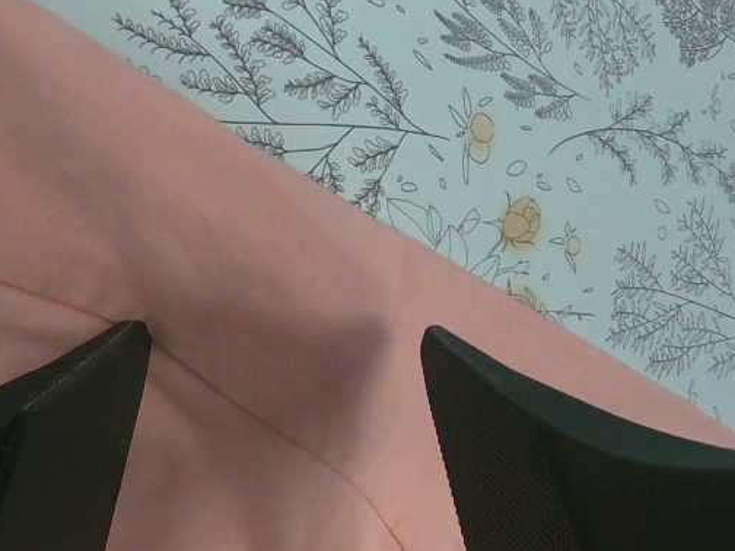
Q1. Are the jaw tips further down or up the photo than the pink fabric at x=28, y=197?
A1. Down.

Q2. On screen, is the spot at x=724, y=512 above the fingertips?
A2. No.

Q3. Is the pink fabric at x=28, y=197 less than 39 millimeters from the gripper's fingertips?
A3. No.

